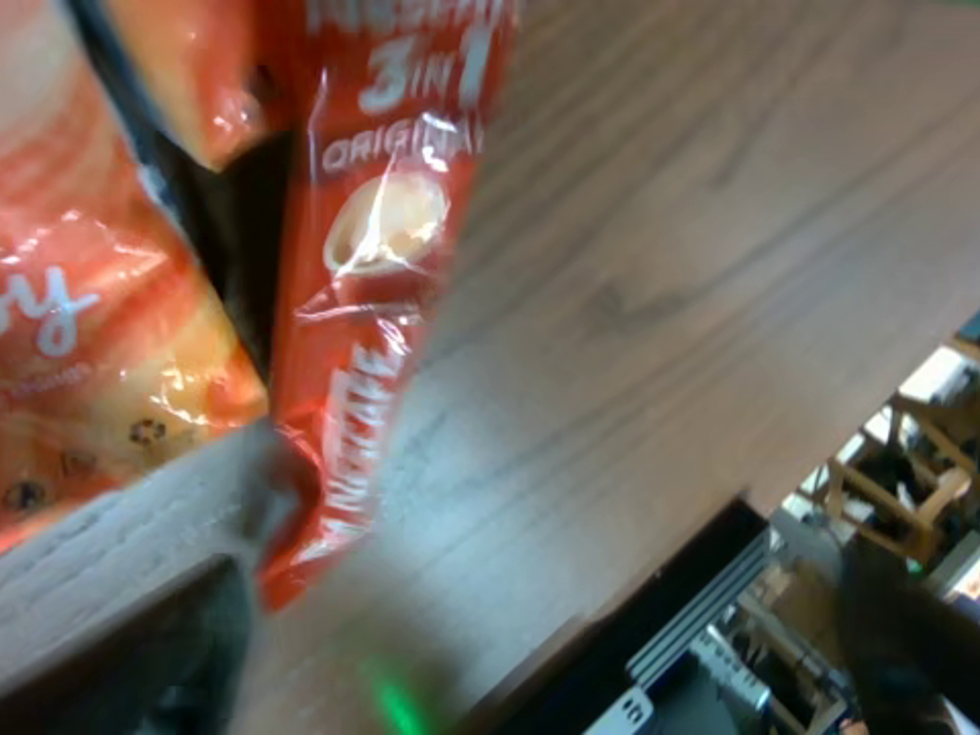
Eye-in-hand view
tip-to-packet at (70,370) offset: Left by 5.7 cm, up by 3.7 cm, forward by 0.1 cm
